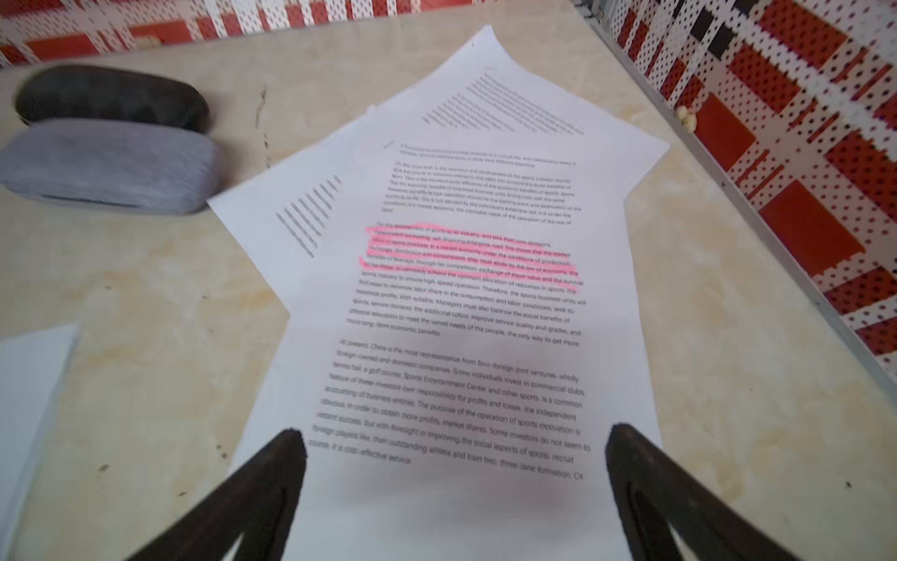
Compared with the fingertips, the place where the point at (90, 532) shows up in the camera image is lower.
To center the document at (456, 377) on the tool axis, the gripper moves 1 mm to the right and 44 mm down.
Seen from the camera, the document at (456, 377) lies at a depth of 185 mm.
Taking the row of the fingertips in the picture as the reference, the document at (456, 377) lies above it.
